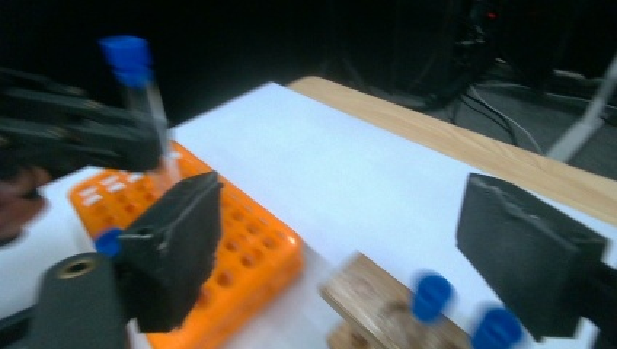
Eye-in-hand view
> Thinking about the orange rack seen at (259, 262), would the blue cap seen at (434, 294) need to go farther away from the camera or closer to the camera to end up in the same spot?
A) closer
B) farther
B
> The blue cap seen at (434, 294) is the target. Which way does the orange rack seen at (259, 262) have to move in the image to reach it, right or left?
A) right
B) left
A
